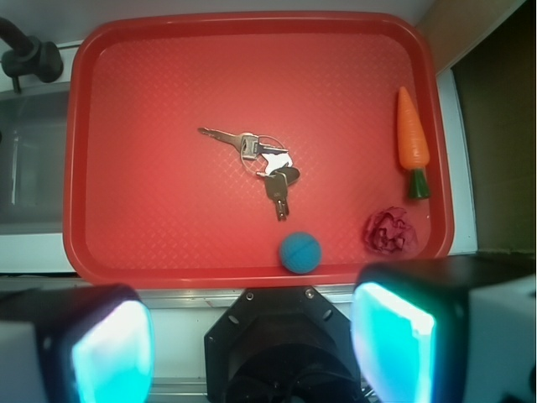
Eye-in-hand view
With scissors working down from the picture's top, which of the carrot or the ball do they reach first?
Answer:
The carrot.
In a top-to-bottom list of what's in the photo, would the keys seen at (261, 164) be placed after the wad?
Answer:
No.
Tap the wad on its right side, camera view. Does the wad end up farther or closer, relative to the ball?
Answer:
Closer.
Would someone who claims the wad lies right of the image centre be mistaken?
Answer:
No.
If this picture were projected onto a translucent screen, which side would the carrot be on for someone watching from behind it: right or left?
Answer:
Left.
When the carrot is pulled away from the ball, which side of the carrot goes last, left or right?
Answer:
Left.
